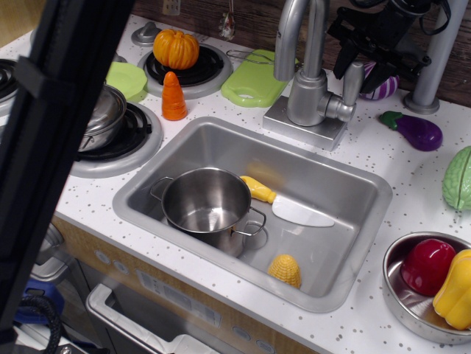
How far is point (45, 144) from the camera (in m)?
0.165
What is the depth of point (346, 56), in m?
0.457
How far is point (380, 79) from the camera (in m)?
0.458
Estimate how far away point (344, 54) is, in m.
0.457
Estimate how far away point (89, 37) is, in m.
0.156
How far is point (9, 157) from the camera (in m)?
0.171
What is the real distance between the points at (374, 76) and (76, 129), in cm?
36.2
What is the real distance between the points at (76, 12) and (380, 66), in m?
0.373
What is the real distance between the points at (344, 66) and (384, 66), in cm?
4.1
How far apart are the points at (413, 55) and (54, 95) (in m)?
0.372
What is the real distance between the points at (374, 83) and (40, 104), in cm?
38.0
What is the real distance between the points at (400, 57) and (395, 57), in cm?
0.6
